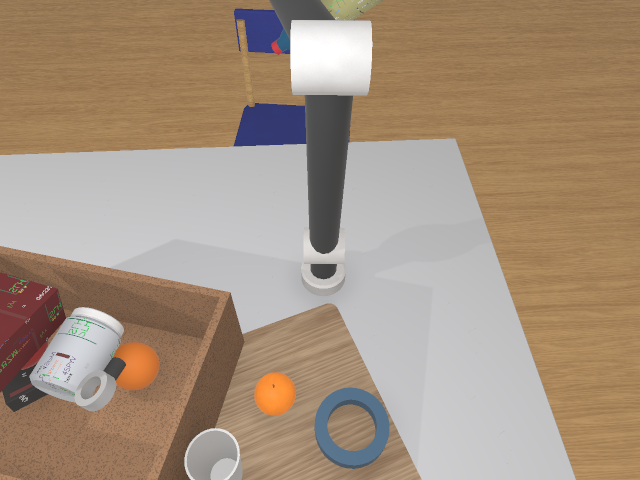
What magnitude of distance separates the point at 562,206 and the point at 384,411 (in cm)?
187.0

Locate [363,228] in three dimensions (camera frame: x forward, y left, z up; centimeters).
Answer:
(97.7, -9.1, 2.4)

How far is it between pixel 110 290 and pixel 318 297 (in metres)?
0.357

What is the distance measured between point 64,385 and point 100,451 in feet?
0.469

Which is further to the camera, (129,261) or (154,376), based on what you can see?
(129,261)

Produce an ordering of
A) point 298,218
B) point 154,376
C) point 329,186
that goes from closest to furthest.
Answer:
point 329,186 → point 154,376 → point 298,218

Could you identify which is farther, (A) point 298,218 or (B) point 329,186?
(A) point 298,218

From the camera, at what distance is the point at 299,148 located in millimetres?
1124

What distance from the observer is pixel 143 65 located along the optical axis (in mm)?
2888

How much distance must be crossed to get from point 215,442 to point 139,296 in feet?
0.831

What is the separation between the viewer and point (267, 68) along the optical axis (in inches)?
113.33

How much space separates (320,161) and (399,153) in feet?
2.020

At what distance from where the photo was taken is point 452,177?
3.506 ft

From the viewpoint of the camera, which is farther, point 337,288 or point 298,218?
point 298,218

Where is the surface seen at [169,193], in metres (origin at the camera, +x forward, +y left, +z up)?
(1.033, 0.332, 0.103)

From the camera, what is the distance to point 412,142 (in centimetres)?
113.9

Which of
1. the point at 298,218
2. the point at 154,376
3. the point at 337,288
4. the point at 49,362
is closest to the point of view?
the point at 49,362

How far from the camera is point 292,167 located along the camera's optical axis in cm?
108.4

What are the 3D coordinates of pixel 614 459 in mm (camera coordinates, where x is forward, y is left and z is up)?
(1547, -974, -726)

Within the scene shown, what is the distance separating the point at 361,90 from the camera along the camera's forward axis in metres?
0.422

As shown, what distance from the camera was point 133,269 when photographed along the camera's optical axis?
912 millimetres

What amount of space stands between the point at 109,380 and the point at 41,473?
0.205m

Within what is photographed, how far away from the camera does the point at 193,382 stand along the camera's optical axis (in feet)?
1.984
